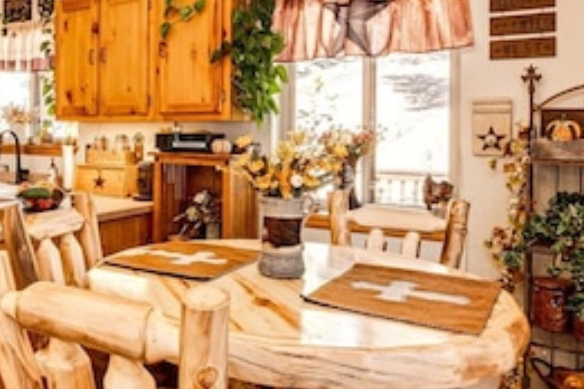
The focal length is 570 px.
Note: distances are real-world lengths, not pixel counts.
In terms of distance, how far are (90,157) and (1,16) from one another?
1.61m

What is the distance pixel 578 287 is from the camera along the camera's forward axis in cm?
252

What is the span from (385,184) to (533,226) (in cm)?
79

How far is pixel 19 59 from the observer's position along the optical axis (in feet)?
13.2

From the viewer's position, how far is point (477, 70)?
2.94m

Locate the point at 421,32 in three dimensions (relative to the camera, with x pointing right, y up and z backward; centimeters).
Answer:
(59, 80, -297)

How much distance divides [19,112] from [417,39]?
9.73ft

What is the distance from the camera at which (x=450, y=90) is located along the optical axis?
302 cm

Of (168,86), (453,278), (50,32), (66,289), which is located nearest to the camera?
(66,289)

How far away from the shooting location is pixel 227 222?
126 inches

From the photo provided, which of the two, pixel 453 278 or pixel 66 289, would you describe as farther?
pixel 453 278

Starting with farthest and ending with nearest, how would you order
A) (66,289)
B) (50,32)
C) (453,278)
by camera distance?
(50,32), (453,278), (66,289)

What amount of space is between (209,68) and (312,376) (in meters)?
2.27

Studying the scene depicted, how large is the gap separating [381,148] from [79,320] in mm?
2597

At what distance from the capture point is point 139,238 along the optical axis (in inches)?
129

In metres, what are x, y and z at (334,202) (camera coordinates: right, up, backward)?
(0.13, -0.02, -2.38)

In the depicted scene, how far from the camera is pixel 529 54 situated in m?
2.85

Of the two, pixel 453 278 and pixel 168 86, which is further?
pixel 168 86

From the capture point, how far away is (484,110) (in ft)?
9.62

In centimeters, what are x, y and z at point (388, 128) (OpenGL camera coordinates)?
(45, 36, -319)

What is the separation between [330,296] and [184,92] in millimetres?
1978

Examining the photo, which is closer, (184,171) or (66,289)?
(66,289)

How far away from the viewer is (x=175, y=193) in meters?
3.38
